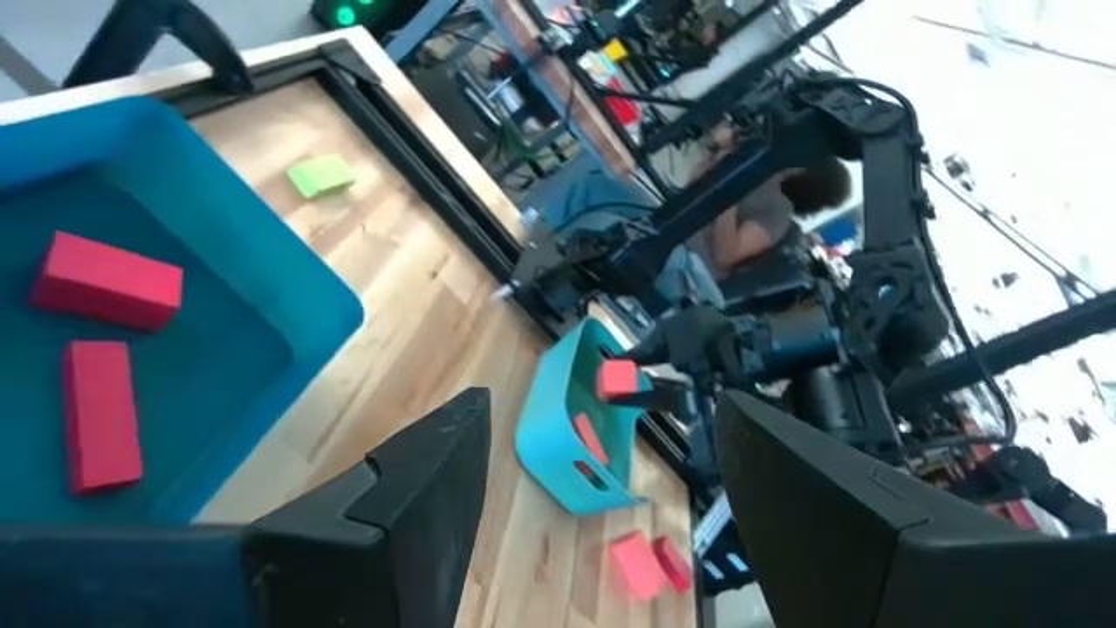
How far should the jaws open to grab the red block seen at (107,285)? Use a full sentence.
A grasp on the red block seen at (107,285) requires a jaw opening of about 3.8 centimetres.
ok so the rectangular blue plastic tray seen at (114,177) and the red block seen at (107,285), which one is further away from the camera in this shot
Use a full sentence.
Of the rectangular blue plastic tray seen at (114,177) and the red block seen at (107,285), the one with the larger depth is the rectangular blue plastic tray.
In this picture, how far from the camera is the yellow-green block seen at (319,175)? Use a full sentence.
The yellow-green block seen at (319,175) lies at roughly 50.2 centimetres from the camera.
